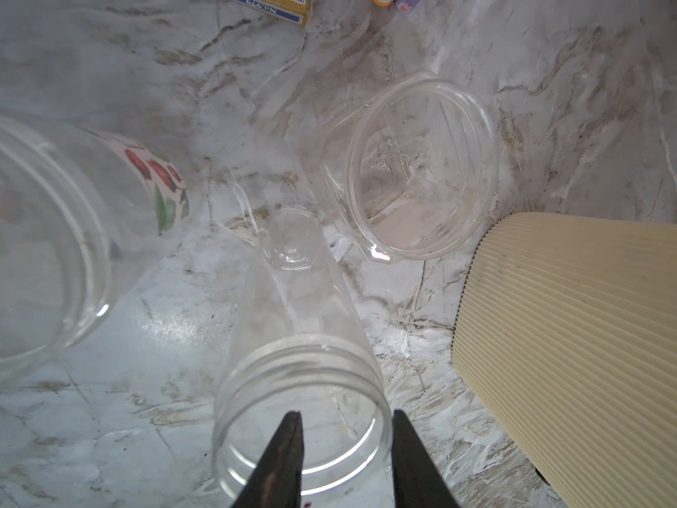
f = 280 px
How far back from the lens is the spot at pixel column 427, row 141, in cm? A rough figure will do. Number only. 25
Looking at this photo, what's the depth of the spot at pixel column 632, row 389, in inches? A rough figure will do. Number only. 6
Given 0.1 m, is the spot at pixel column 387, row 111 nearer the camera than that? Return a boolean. False
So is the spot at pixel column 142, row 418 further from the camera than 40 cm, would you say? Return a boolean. False
